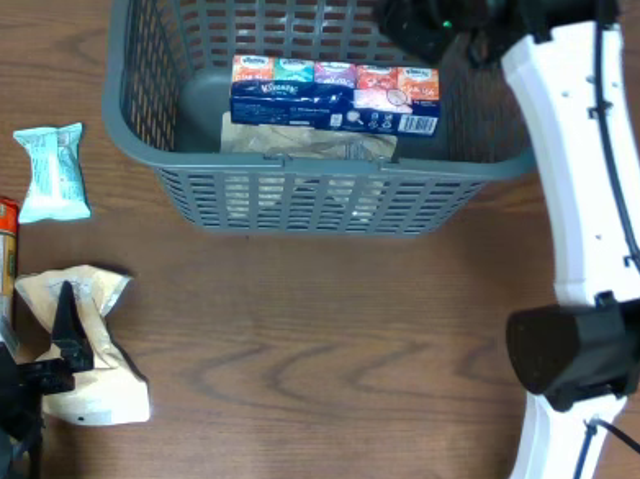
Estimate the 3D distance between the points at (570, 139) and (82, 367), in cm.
48.9
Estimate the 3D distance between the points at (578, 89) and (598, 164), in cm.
5.1
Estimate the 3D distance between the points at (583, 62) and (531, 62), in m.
0.033
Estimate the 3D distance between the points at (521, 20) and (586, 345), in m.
0.214
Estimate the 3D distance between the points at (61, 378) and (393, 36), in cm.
43.2
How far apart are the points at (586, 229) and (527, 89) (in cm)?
10.5
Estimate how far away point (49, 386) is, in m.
0.717
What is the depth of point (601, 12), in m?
0.490
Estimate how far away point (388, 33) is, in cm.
65.3
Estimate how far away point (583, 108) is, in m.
0.484
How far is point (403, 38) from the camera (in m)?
0.659
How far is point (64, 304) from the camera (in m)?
0.717
